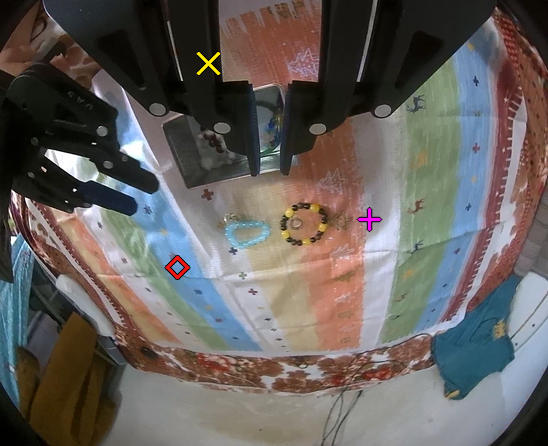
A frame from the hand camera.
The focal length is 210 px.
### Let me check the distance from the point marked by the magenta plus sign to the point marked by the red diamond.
0.388 m

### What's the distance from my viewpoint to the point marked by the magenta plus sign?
0.307 m

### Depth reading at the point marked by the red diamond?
0.418 m

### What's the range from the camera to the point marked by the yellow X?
0.048 m

